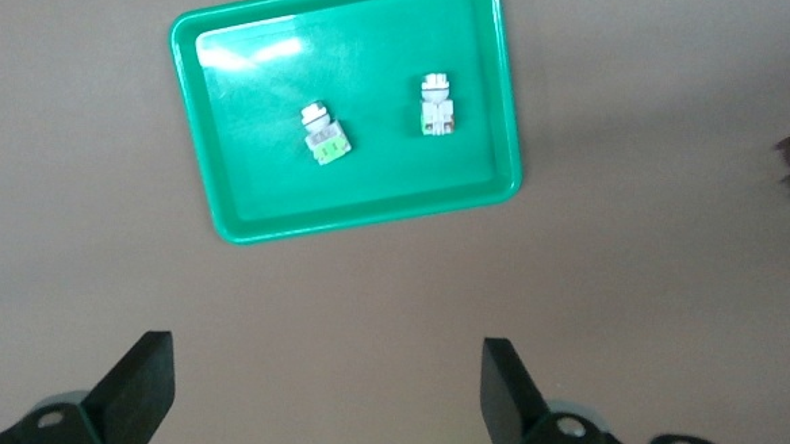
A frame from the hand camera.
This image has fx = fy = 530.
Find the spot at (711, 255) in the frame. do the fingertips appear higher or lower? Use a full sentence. In the frame, the fingertips appear lower than the spot at (711, 255).
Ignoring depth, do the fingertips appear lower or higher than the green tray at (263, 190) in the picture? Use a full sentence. In the picture, the fingertips appear lower than the green tray at (263, 190).
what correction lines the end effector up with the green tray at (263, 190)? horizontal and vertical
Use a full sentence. To line the gripper up with the green tray, it should move 10.1 cm to the left and 0.2 cm up.
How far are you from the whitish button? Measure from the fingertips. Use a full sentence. From the end effector fingertips to the whitish button it is 39.5 cm.
